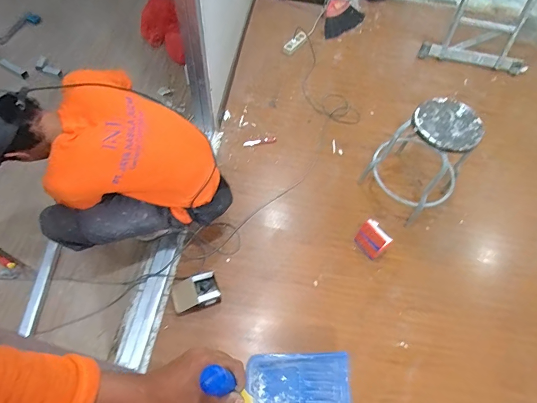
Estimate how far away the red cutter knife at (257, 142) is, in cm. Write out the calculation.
Opposite edges: (242, 144), (277, 139)
Real size across the line of sight ≈ 18.1 cm
Apparent size = √((277 - 242)² + (144 - 139)²) = 35 px
Focal length ≈ 360 px
Distance = focal length × real size / apparent size = 360 × 18.1 / 35 = 186.2 cm
